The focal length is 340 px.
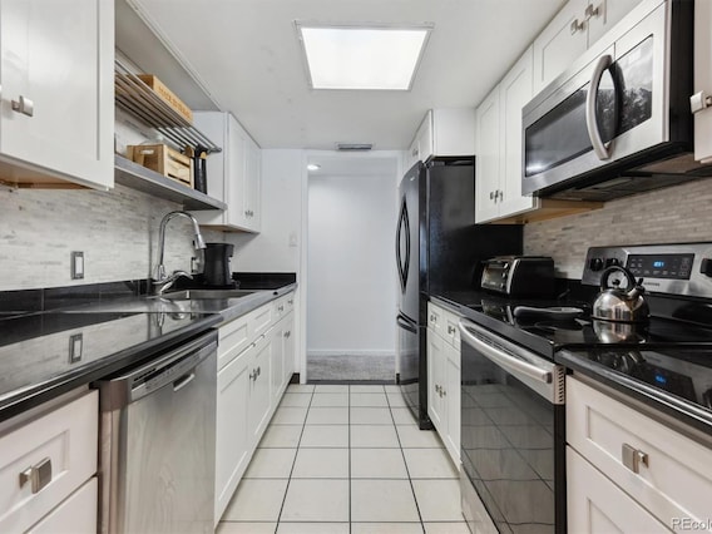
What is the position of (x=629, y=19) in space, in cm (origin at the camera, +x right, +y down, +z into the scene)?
(78, -70, 97)

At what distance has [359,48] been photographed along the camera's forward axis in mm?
1743

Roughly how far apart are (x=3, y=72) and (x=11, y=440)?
31.7 inches

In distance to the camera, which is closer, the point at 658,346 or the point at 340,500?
the point at 658,346

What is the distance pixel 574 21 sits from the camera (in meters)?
1.29

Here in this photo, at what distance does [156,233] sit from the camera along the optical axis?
6.55ft

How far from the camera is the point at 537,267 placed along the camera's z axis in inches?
71.7

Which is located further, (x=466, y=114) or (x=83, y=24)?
(x=466, y=114)

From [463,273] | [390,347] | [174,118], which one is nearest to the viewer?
[174,118]

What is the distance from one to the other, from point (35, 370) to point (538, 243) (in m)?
2.30

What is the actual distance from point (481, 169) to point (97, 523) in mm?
2266

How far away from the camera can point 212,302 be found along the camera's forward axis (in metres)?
1.61

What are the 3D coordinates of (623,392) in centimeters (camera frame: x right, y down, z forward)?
(50, 24, 64)

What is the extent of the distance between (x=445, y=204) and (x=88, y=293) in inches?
78.5

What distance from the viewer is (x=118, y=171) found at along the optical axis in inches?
52.3

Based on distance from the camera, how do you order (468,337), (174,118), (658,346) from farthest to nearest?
(174,118)
(468,337)
(658,346)

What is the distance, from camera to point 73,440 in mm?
646

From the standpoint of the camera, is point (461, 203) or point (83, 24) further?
point (461, 203)

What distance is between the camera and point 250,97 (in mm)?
2142

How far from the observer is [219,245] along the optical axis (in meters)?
2.39

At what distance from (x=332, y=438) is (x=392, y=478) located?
1.68 feet

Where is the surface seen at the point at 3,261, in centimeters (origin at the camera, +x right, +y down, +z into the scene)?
(-116, -2, 110)

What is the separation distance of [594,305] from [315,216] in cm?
331
